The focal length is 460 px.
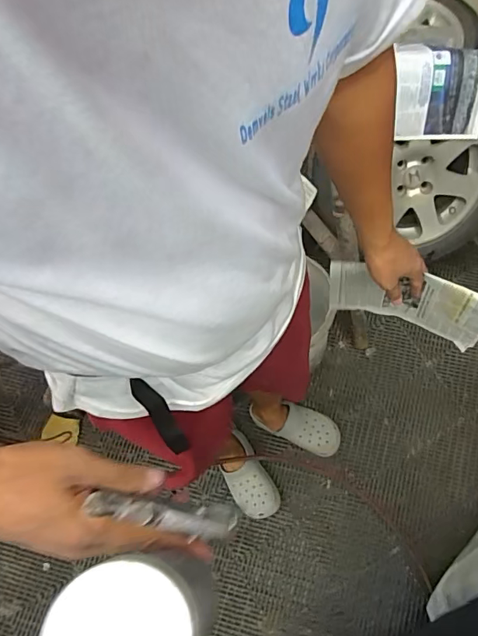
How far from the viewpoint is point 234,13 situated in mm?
235

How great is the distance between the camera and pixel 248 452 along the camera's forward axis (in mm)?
1301

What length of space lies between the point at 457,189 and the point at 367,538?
1.036m

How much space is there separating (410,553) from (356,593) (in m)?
0.180

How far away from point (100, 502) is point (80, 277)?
148 mm

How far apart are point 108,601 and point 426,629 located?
1145 millimetres

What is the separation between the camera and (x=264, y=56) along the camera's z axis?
10.24 inches

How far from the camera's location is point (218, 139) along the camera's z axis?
0.917ft

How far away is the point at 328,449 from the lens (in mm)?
1282

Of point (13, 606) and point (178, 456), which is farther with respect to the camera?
point (13, 606)

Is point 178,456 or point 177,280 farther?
point 178,456

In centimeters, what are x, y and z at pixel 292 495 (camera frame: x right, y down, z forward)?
(16.4, 53.0, 126.5)

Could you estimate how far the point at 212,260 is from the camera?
1.157ft

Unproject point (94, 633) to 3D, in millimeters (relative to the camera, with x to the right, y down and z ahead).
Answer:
(-76, 173, 239)

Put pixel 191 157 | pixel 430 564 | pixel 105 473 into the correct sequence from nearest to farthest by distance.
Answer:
pixel 191 157, pixel 105 473, pixel 430 564

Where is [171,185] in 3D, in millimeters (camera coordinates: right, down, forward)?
(-33, -69, 273)

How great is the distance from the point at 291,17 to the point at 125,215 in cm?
13.7

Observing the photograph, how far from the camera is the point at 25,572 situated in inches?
51.54

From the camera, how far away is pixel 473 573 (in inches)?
31.43

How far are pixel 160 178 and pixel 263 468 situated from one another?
1152 mm

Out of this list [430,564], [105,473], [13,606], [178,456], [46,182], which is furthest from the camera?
[13,606]

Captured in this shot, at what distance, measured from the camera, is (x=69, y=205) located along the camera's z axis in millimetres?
262

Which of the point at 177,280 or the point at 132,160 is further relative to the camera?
the point at 177,280
